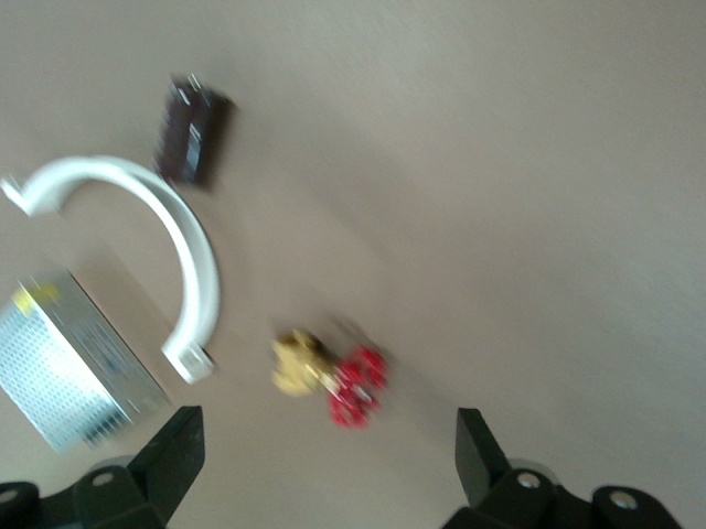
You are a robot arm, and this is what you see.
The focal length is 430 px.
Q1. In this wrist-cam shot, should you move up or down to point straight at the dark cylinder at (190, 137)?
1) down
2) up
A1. 2

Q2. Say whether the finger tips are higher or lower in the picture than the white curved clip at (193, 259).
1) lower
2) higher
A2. 1

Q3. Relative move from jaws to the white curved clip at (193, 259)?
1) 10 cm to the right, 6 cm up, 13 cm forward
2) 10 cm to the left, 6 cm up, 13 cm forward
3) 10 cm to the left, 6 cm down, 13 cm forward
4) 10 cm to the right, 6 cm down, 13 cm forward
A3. 2

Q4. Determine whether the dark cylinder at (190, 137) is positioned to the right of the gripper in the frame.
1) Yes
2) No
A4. 2

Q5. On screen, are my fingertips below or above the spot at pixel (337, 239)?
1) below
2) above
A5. 1

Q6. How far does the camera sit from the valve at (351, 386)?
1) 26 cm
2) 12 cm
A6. 1

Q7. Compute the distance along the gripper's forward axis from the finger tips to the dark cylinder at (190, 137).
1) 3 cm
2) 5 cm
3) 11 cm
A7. 3

